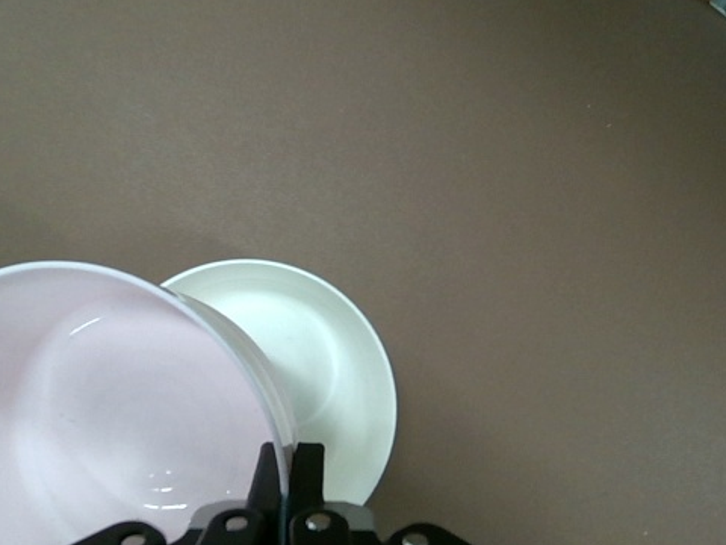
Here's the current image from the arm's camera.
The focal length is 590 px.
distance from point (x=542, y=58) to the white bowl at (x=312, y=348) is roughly 0.184m
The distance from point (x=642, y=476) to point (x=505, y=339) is 0.096m.
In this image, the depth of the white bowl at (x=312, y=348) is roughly 0.265m.
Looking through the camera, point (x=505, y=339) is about 0.291m away.
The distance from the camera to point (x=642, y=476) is 0.298m.
